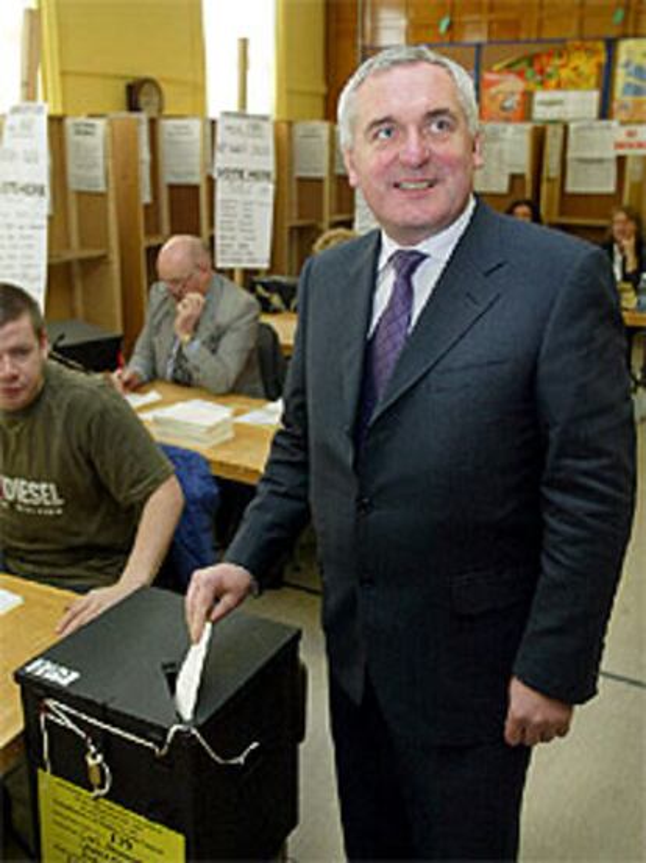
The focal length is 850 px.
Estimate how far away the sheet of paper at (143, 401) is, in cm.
343.9
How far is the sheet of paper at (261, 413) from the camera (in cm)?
320.0
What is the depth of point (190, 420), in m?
3.00
